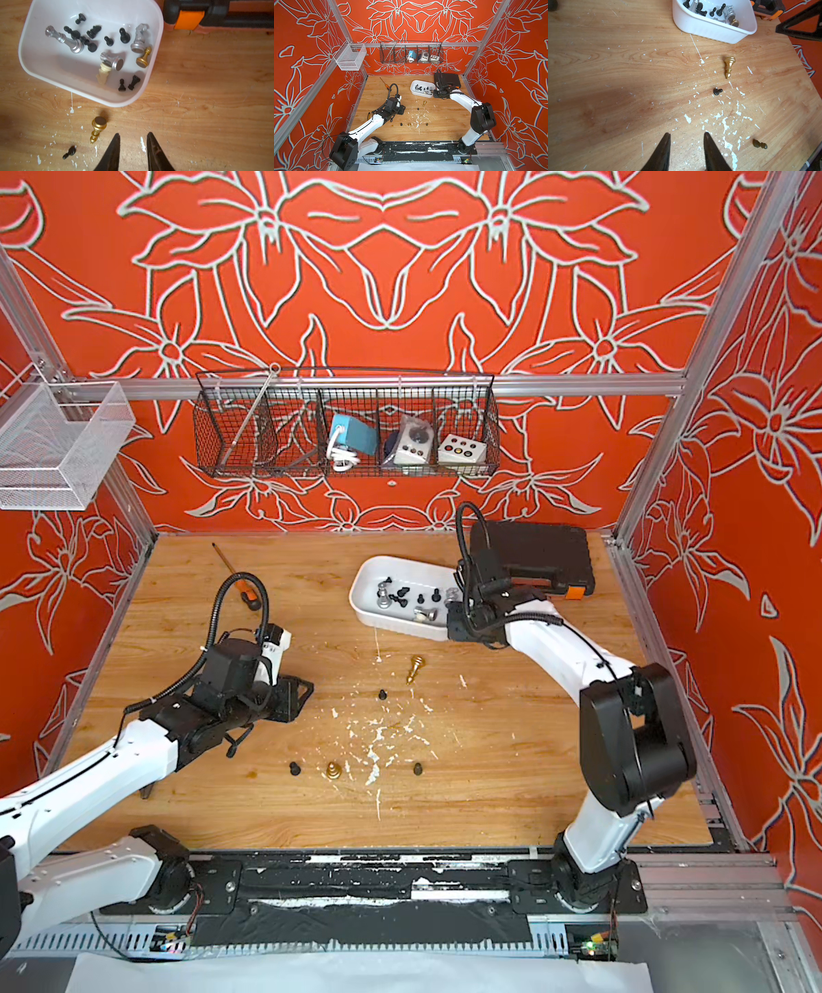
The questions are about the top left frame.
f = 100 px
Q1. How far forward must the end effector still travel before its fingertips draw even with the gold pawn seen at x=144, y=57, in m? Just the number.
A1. 0.123

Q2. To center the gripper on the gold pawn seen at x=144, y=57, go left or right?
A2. right

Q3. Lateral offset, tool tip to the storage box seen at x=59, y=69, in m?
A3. 0.184 left

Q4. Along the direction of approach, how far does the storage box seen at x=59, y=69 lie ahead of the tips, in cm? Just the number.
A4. 16.0

